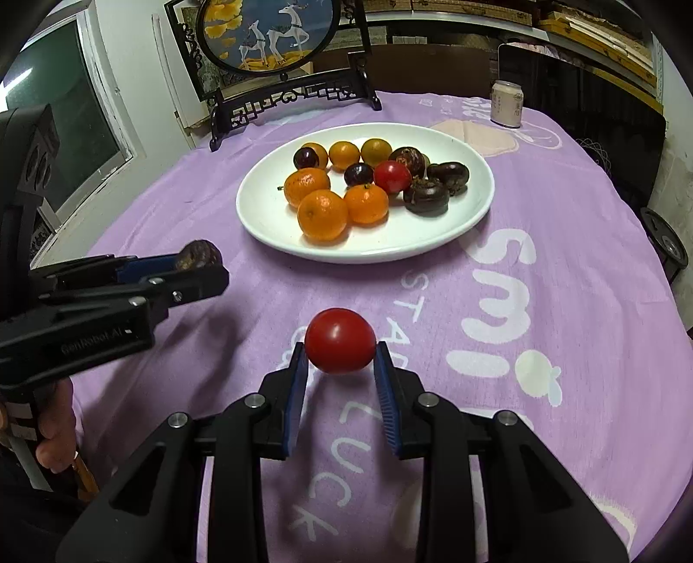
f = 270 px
Query: To spot the purple cloth at (559, 325) near the end of an edge-to-edge sweep of the photo, should the sweep begin at the left or right edge?
Result: Left
Query: Say the purple cloth at (559, 325) is blown rightward. Does it drift toward the middle or the edge of the image?
Result: The edge
